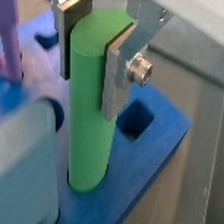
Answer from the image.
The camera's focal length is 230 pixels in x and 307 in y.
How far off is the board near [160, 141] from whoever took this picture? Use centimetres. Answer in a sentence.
The board near [160, 141] appears at a camera distance of 25.4 cm.
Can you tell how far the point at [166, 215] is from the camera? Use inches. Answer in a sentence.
Relative to the camera, the point at [166, 215] sits at a depth of 10.5 in.
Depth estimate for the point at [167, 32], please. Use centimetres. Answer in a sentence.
The distance from the camera to the point at [167, 32] is 40.3 cm.
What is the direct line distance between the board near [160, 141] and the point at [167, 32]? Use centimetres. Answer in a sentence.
In the real scene, the board near [160, 141] and the point at [167, 32] are separated by 19.6 cm, point to point.
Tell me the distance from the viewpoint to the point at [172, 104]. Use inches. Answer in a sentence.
The point at [172, 104] appears at a camera distance of 11.1 in.
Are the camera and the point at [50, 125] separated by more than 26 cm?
no
